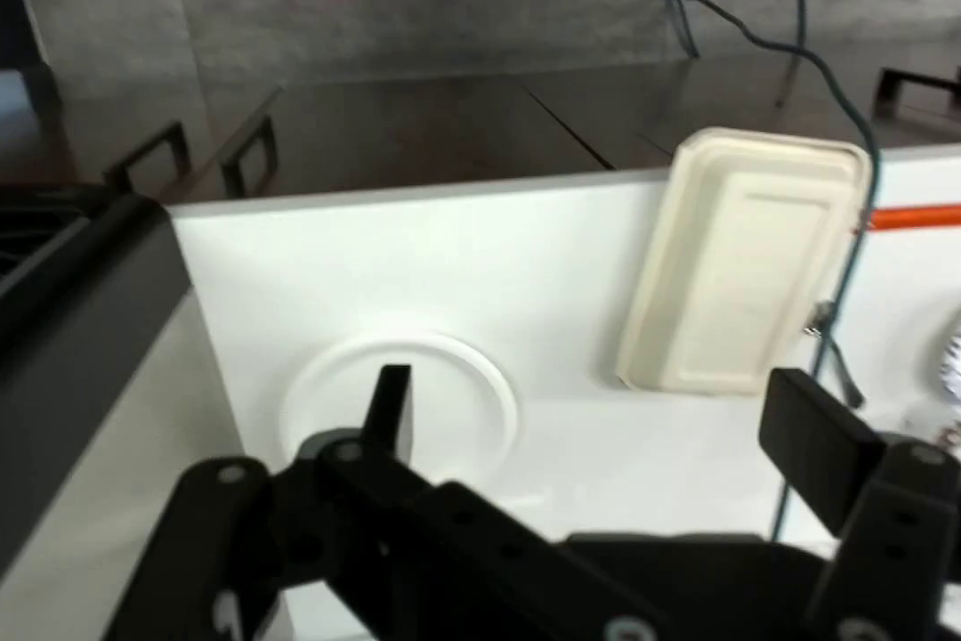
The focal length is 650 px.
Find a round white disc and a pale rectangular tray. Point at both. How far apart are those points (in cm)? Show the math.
Round white disc: pixel (459, 410), depth ≈ 63.5 cm
Pale rectangular tray: pixel (748, 285), depth ≈ 51.5 cm
Offset across the image ≈ 25.6 cm
Depth offset = 63.5 − 51.5 = 12.0 cm
Total distance = √(offset across the image² + depth offset²) = √(25.6² + 12.0²) = 28.3 cm
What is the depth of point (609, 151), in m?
0.682
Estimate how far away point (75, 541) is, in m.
0.365
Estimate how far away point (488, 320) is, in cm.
58.8
